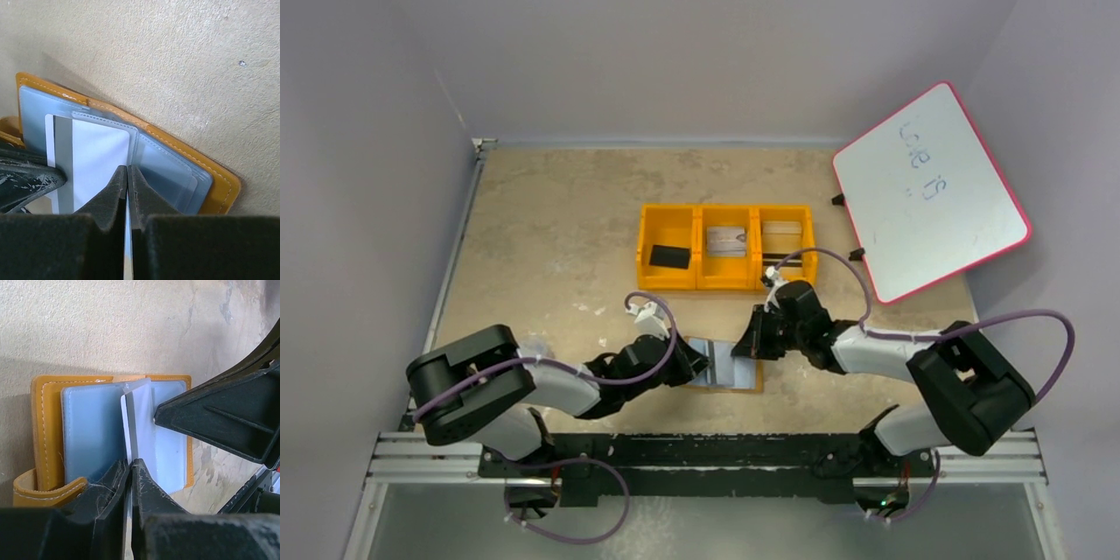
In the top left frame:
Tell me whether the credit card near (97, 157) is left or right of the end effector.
left

